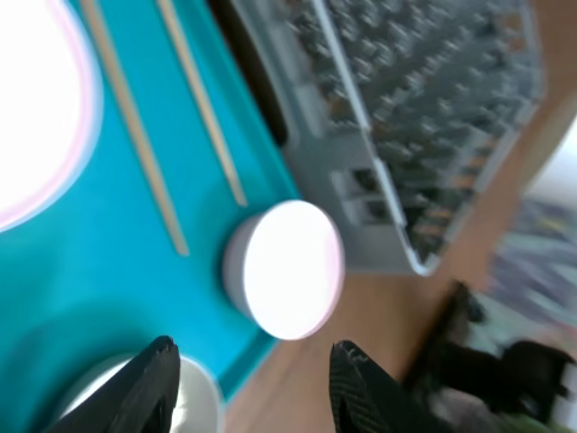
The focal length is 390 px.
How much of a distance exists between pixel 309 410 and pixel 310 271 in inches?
6.53

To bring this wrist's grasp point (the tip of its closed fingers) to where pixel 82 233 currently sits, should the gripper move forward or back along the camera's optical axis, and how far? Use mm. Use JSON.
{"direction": "forward", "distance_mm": 169}

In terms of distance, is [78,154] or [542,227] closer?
[78,154]

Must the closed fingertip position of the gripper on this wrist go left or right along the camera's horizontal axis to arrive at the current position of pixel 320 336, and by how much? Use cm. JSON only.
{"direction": "right", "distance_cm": 4.4}

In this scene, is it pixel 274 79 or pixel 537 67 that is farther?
pixel 537 67

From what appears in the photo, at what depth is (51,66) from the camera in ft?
0.801

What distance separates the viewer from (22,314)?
237 mm

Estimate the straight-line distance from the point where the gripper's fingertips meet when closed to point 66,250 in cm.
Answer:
21.6

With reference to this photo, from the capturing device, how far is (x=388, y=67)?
0.501 meters

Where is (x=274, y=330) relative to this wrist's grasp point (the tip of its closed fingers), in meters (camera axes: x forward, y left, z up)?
(0.242, 0.003, -0.064)

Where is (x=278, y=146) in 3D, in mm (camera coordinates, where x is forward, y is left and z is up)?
(386, 11, 69)

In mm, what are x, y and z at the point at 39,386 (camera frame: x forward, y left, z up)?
(243, 165, -113)

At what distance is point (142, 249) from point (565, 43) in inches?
33.00

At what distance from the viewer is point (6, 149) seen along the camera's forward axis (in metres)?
0.229

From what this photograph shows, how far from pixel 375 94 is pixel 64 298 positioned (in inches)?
16.11

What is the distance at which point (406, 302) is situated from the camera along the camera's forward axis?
571mm

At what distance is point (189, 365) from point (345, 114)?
0.233 meters

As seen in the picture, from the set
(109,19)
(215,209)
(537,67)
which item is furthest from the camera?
(537,67)

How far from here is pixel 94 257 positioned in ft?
0.881

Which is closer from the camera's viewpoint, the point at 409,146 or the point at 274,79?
the point at 274,79

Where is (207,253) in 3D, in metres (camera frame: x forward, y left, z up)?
(0.335, 0.071, -0.032)

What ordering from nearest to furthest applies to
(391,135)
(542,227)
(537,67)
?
(391,135), (537,67), (542,227)

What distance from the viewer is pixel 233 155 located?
1.161 ft

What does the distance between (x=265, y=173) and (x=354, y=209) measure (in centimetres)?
9.3

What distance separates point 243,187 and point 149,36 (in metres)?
0.147

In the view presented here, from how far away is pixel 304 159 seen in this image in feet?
1.247

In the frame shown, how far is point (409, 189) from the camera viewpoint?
0.535 m
